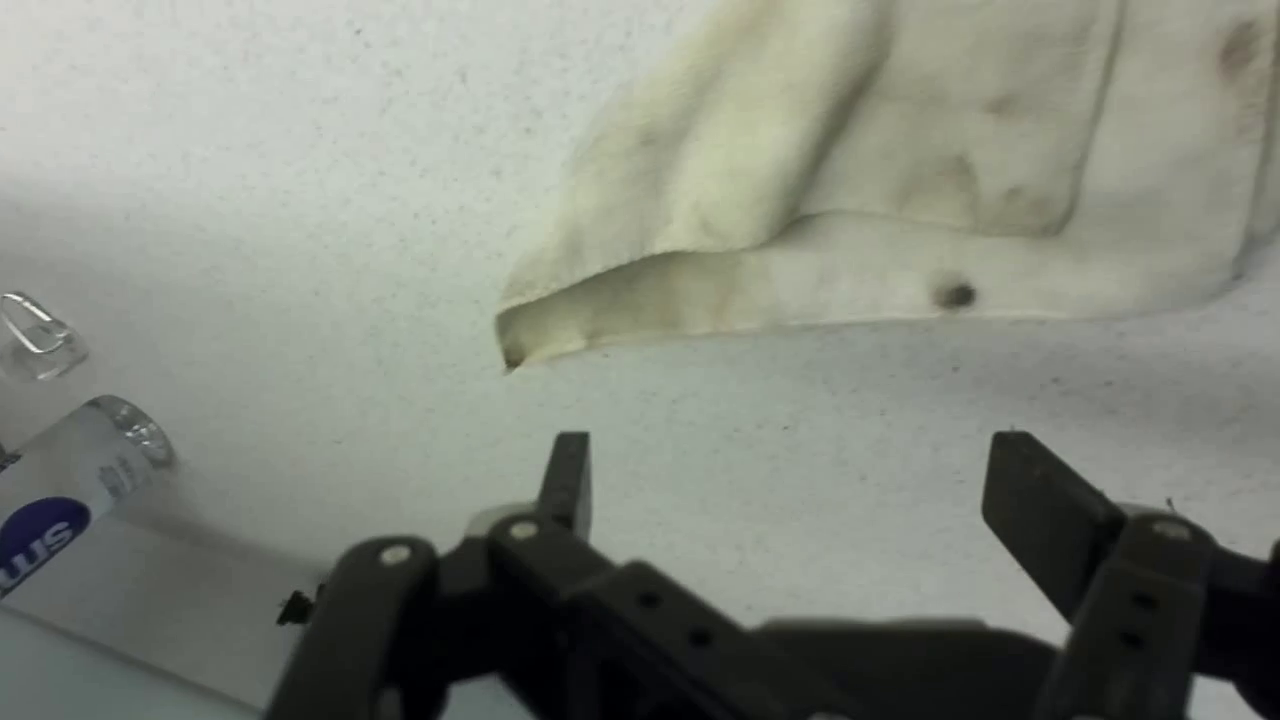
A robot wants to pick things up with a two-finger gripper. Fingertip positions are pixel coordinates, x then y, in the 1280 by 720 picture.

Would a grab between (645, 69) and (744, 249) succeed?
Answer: No

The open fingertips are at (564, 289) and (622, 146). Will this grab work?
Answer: No

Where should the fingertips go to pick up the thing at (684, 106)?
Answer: [[541, 191], [603, 285]]

